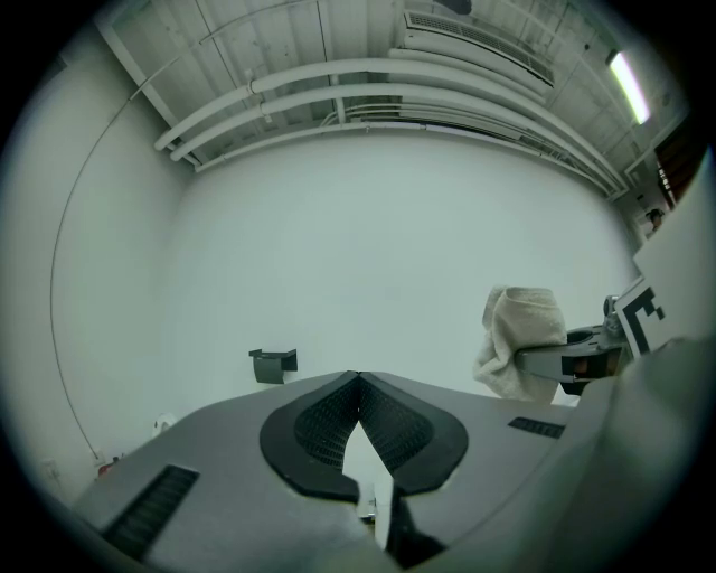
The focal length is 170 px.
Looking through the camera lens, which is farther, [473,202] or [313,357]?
[473,202]

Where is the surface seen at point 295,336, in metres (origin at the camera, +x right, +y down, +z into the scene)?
(-0.301, 0.244, 0.770)

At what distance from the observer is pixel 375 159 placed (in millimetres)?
1002

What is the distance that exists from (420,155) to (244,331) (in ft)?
5.29

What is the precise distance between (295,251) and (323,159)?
73.6 cm

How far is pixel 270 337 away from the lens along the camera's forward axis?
0.77 meters

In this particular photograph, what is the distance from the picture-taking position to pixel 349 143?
1.06 meters

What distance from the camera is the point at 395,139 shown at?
105.6 centimetres

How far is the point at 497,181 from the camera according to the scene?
37.10 inches

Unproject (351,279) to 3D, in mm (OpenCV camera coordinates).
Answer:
(-31, -32, 820)

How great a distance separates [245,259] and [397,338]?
94.0 centimetres

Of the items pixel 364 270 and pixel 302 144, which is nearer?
pixel 364 270

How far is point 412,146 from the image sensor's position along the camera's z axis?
1.03 metres

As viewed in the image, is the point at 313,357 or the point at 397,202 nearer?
the point at 313,357

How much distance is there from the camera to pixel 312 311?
793 mm

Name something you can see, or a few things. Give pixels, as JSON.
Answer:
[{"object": "cloth", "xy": [519, 337]}]

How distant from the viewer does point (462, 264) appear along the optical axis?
816mm

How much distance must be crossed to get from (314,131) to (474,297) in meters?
1.57
